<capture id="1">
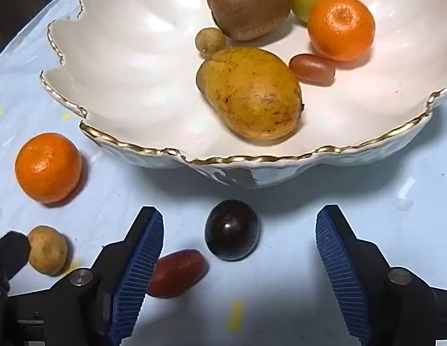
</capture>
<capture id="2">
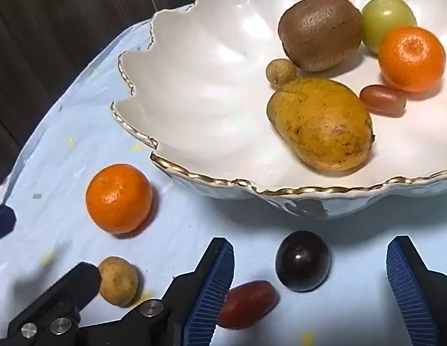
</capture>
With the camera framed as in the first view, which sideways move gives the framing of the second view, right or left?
left

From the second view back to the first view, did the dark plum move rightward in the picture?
no

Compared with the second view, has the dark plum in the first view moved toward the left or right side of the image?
left

